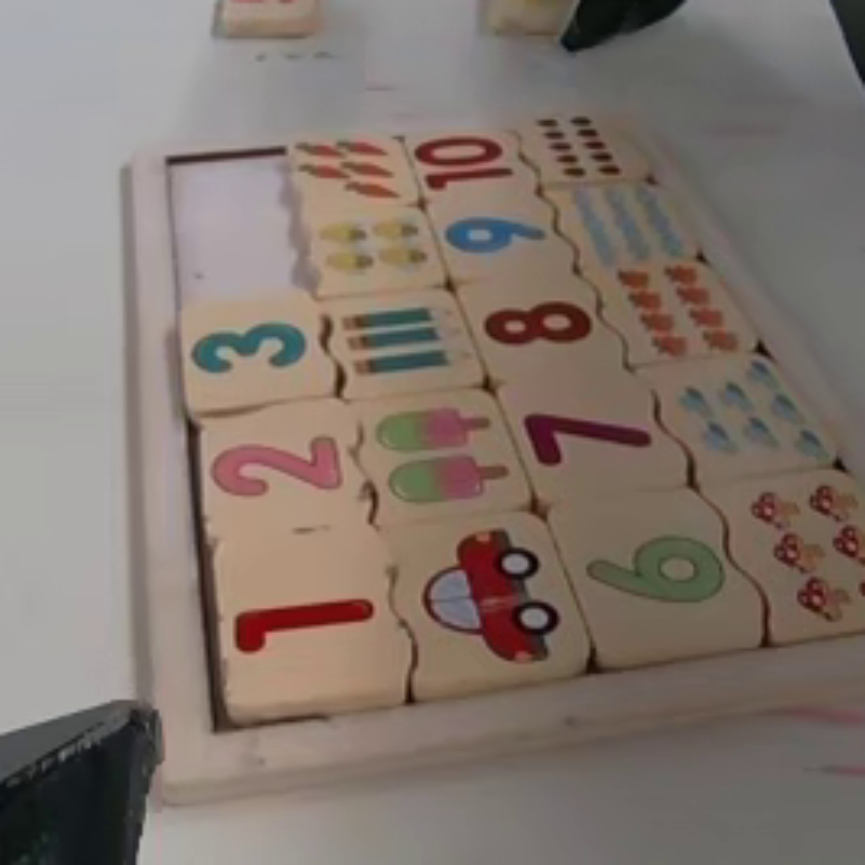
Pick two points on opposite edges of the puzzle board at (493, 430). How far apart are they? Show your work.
True span ≈ 13.2 cm
Opposite edges: (132, 483), (828, 381)
Apparent span = sqrt((828 - 132)^2 + (483 - 381)^2) = 703 px
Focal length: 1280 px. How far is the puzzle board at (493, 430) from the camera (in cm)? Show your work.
Distance from the camera = focal length * true span / apparent span = 1280 * 13.2 / 703 = 24.0 cm
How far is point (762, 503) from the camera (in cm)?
21.7
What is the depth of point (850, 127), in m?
0.334
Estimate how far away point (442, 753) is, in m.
0.182
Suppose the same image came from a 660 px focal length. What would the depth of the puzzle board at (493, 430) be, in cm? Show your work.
Distance from the camera = focal length * true span / apparent span = 660 * 13.2 / 703 = 12.4 cm
